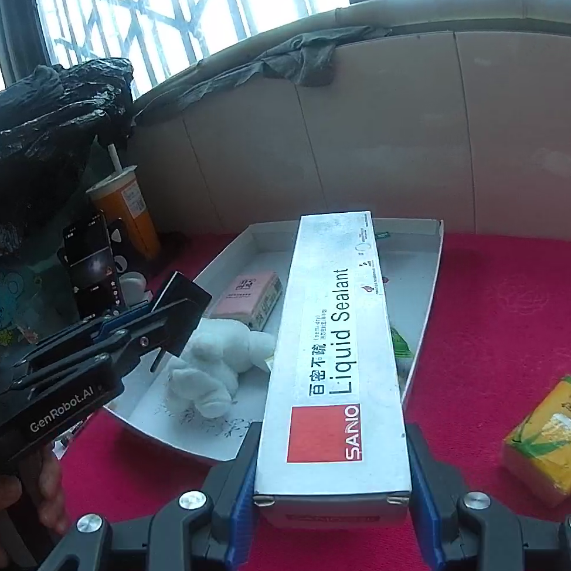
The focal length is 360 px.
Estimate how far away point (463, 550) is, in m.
0.064
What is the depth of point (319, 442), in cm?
10.1
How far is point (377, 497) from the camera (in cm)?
8.8
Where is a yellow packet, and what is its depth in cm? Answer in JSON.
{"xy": [562, 439], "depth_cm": 17.2}
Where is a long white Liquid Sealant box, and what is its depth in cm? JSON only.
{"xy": [339, 351], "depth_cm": 12.5}
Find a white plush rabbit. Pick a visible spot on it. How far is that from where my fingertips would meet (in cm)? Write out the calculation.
Where the fingertips would meet: at (336, 438), depth ≈ 12.9 cm
White plush rabbit: at (216, 368), depth ≈ 27.0 cm
Ahead = object depth - fingertip depth = 27.0 - 12.9 = 14.1 cm
Right of the fingertips ≈ -9.1 cm
Down from the fingertips ≈ -1.4 cm
Total distance = √(ahead² + right² + down²) = √(14.1² + (-9.1)² + (-1.4)²) = 16.8 cm
